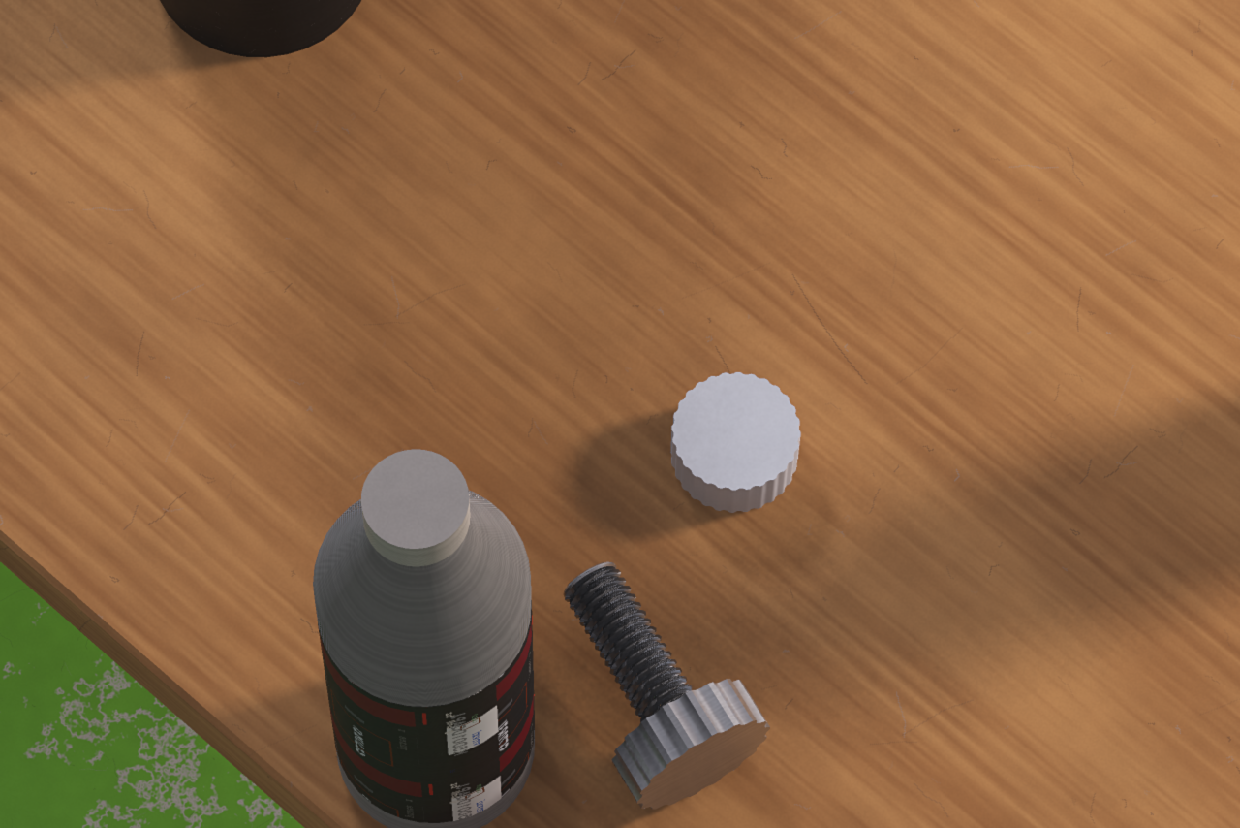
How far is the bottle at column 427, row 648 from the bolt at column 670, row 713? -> 0.13 m
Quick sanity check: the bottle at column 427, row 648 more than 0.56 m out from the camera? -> Yes
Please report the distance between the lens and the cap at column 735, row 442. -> 1.44 m
